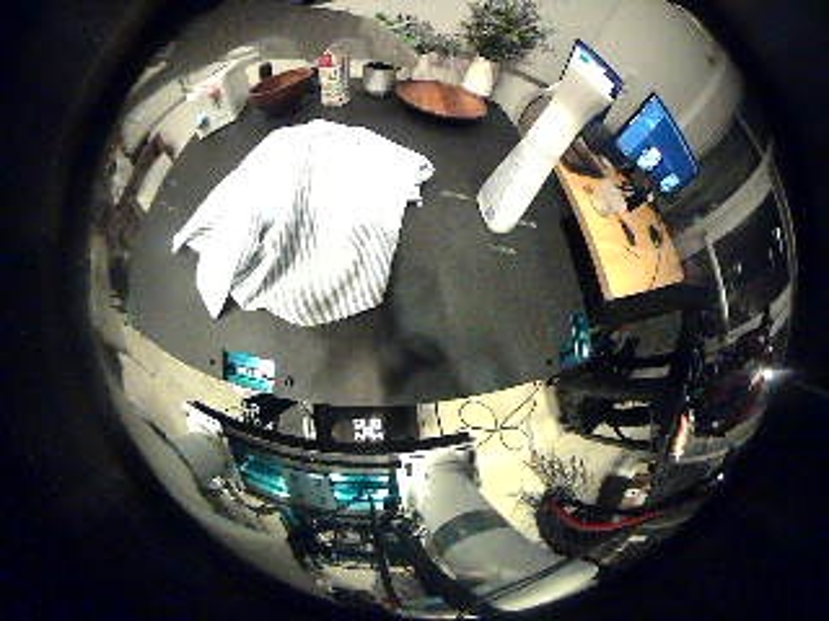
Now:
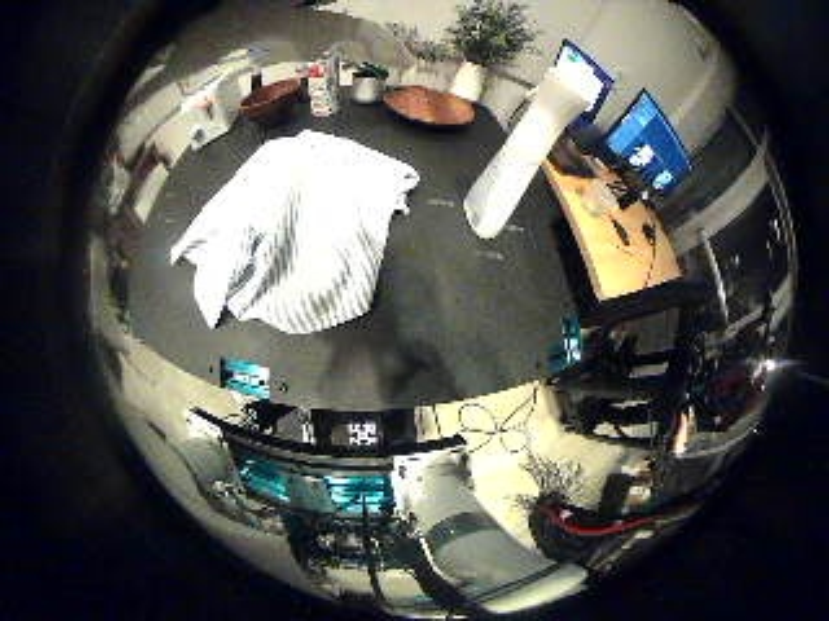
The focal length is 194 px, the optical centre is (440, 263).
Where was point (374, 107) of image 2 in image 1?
[386, 99]
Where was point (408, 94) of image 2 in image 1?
[421, 87]
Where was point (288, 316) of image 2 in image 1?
[297, 307]
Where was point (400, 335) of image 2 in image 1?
[410, 329]
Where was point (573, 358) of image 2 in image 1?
[582, 356]
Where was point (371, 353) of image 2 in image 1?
[379, 347]
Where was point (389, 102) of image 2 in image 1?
[402, 94]
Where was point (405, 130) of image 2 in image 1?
[417, 122]
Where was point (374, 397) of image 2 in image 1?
[380, 392]
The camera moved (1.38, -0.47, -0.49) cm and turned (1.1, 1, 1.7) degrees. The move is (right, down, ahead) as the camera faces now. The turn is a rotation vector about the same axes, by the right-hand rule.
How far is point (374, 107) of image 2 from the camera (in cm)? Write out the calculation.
Match in image 1: (386, 99)
Lens distortion: too large to triangulate
Depth ~ 45.0 cm
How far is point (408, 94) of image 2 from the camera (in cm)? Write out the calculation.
Match in image 1: (421, 87)
Lens distortion: too large to triangulate
Depth ~ 45.3 cm
